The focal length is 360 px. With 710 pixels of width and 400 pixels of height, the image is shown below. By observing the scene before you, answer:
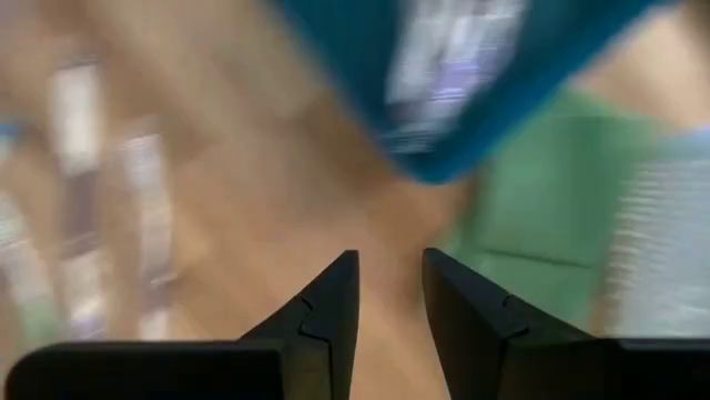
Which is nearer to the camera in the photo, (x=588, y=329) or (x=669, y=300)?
(x=669, y=300)

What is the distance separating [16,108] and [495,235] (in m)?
0.296

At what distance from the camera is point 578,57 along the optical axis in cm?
17.4

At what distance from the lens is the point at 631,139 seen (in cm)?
23.0

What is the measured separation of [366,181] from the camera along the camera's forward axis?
0.227 m

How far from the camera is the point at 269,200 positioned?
22.3 cm

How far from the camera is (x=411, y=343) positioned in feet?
0.772

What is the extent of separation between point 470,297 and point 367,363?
184mm

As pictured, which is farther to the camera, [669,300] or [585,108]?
[585,108]

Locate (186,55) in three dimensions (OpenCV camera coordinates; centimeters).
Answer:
(-10.5, -8.7, 21.4)

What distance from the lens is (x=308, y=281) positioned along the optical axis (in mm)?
227

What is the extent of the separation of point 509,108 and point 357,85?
0.093 meters

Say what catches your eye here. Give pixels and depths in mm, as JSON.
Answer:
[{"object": "green cloth", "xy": [533, 190], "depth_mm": 227}]

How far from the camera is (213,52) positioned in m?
0.216

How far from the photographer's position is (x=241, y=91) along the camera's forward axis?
218 millimetres

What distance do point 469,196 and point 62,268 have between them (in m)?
0.255

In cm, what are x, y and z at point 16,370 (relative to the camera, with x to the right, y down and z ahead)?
(-3.3, 1.6, 3.4)
